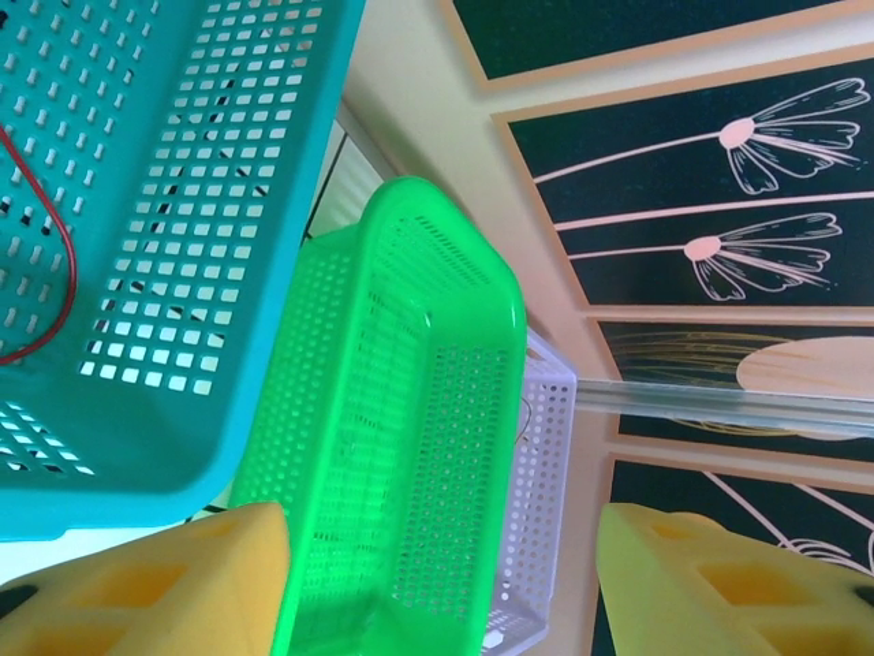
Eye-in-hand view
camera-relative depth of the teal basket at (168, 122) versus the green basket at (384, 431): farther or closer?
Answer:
closer
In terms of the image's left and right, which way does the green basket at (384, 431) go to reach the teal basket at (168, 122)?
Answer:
left
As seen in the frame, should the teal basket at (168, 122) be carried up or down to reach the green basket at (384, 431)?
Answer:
down
